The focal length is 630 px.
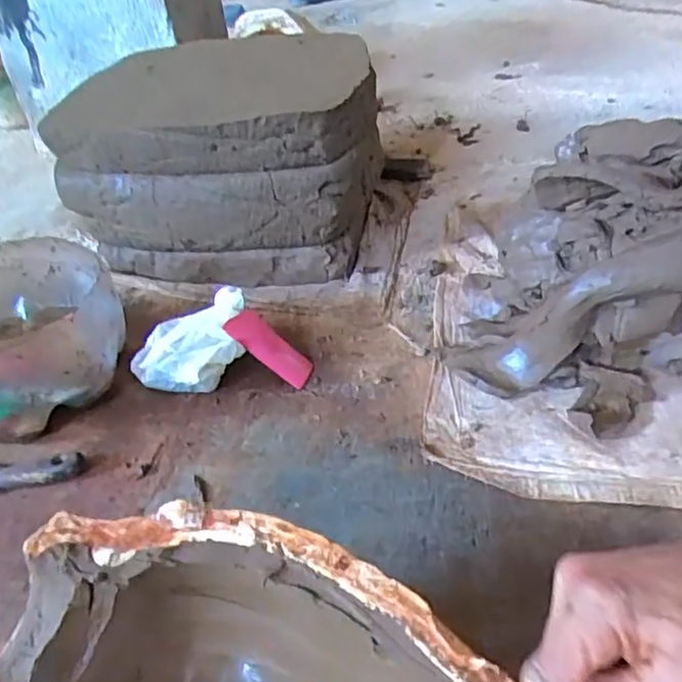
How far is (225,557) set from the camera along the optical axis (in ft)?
1.276

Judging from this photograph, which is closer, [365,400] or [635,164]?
[635,164]

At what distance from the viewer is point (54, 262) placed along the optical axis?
0.783m

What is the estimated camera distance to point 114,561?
383 mm

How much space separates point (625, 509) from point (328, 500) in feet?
0.859

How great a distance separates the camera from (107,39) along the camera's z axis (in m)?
1.188

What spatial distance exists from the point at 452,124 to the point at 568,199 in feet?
2.178

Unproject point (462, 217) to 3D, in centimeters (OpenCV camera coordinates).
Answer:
(18.3, -18.7, 95.9)

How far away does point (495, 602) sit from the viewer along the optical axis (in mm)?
505

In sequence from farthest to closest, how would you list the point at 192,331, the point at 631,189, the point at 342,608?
the point at 192,331 → the point at 631,189 → the point at 342,608

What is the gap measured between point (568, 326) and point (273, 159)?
0.388m

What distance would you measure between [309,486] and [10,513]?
289mm

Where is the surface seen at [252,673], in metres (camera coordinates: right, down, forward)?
(-0.057, 0.214, 0.409)

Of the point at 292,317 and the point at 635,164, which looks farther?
the point at 292,317

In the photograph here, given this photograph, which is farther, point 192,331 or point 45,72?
point 45,72

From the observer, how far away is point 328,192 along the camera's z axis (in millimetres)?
779

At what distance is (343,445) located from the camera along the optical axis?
64.2 cm

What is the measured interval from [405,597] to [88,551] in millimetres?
193

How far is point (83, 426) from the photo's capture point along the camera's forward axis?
689 millimetres

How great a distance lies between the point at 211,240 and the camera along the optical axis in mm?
818

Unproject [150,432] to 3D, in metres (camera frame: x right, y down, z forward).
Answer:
(-0.203, 0.097, 0.674)

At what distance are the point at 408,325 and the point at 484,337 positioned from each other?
10.1cm

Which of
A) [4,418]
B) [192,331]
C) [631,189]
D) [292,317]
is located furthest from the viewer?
[292,317]
